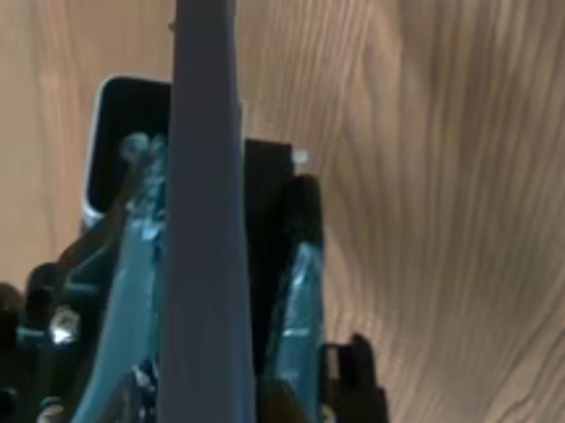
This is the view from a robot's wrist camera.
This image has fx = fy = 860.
<question>Which one's nearer, the point at [72, 158] or the point at [445, 45]? Reply in plain English.</question>
<answer>The point at [445, 45] is nearer.</answer>
<question>Which one's nearer, the point at [500, 332] or the point at [350, 348]? Reply in plain English.</question>
<answer>The point at [350, 348] is nearer.</answer>
<question>Which one's nearer, the point at [130, 122] or the point at [9, 342]? Reply in plain English.</question>
<answer>The point at [9, 342] is nearer.</answer>
<question>Let me know the depth of the point at [497, 38]. Reply in plain English.</question>
<answer>It's roughly 34.5 centimetres from the lens.</answer>
<question>What distance is there between the point at [445, 45] and the point at [130, 122]? Reply in plain English.</question>
<answer>It comes to 17.3 centimetres.</answer>
<question>If you measured straight from the point at [72, 158] to the point at [350, 348] with a ruler, what would you get? Reply in plain English.</question>
<answer>Straight line: 45.3 centimetres.</answer>
